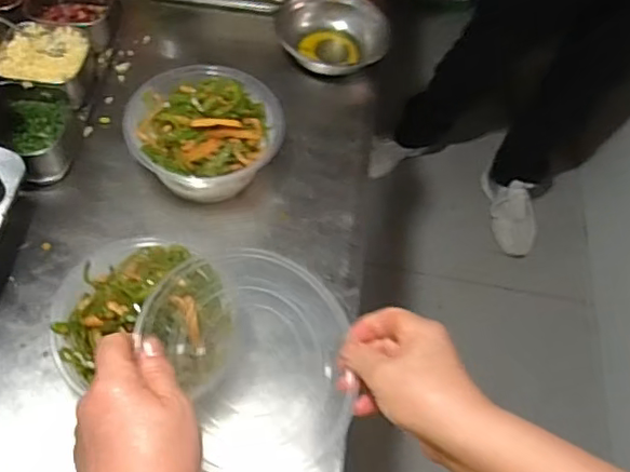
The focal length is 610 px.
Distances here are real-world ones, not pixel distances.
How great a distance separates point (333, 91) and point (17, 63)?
0.381 m

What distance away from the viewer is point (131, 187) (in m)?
0.685

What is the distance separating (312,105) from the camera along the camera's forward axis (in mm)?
773

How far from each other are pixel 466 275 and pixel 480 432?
4.326 feet

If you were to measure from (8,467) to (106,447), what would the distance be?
0.801ft

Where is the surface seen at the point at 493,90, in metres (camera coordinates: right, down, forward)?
(0.436, -0.359, 1.559)

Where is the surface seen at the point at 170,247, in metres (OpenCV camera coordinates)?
(-0.134, 0.011, 0.552)

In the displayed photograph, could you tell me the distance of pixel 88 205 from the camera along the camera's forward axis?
66.2 cm

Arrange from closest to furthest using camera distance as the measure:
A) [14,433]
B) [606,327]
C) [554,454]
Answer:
1. [554,454]
2. [14,433]
3. [606,327]

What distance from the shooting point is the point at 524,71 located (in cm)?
147.8

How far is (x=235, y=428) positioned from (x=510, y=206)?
1.275 meters

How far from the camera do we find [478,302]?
1557 mm

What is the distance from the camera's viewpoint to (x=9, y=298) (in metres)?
0.578

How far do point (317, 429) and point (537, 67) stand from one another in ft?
3.865

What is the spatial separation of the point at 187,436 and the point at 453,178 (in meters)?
1.515

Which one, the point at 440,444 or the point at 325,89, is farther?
the point at 325,89

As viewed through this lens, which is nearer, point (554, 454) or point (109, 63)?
point (554, 454)

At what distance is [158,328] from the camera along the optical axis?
0.476 metres

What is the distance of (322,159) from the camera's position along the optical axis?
2.312 feet

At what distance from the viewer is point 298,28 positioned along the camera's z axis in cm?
79.9

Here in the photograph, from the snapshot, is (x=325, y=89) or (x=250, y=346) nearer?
(x=250, y=346)

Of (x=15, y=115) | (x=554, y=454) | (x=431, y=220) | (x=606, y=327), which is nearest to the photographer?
(x=554, y=454)

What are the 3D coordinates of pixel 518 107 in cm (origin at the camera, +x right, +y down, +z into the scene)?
(50.3, -32.0, 157.8)
